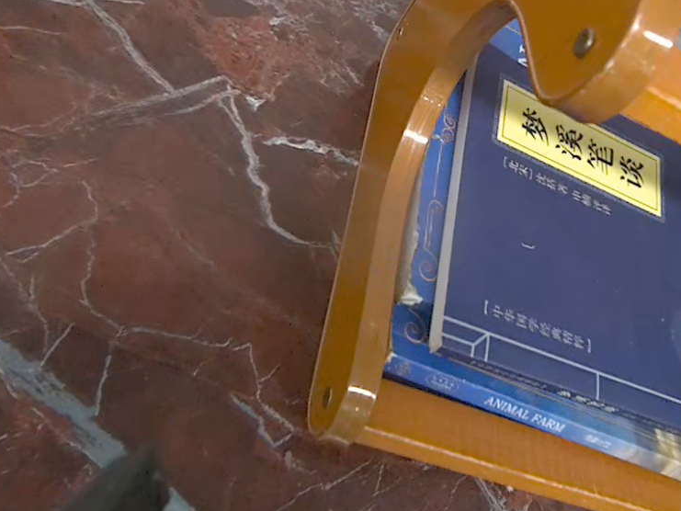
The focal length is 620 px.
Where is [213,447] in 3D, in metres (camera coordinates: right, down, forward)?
(-0.039, 0.056, 0.223)

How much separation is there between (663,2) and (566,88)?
1.00 inches

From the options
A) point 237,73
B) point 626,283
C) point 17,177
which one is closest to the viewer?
point 17,177

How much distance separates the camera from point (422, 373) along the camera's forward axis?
22.5cm

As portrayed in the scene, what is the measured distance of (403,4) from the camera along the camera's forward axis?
0.34 m

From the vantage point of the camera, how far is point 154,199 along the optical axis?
0.799 ft

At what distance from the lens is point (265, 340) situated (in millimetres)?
241

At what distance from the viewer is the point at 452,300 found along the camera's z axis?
8.68 inches

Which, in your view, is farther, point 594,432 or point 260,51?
point 260,51

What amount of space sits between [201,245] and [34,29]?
0.342ft

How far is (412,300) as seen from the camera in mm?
222

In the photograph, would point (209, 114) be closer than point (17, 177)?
No

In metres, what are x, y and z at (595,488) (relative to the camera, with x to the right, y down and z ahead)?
(0.098, 0.081, 0.240)

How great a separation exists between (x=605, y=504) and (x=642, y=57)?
183 mm

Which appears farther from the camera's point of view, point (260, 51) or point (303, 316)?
point (260, 51)

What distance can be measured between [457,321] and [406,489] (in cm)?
6.3

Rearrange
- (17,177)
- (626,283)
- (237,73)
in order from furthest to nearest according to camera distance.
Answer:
1. (237,73)
2. (626,283)
3. (17,177)

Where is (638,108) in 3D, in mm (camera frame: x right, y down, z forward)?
(64, -29, 123)

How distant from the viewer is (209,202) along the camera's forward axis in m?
0.25

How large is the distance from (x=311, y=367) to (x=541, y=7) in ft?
0.49

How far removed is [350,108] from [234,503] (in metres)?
0.16

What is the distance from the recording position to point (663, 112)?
0.403 ft

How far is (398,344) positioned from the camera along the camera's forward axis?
22.3 cm
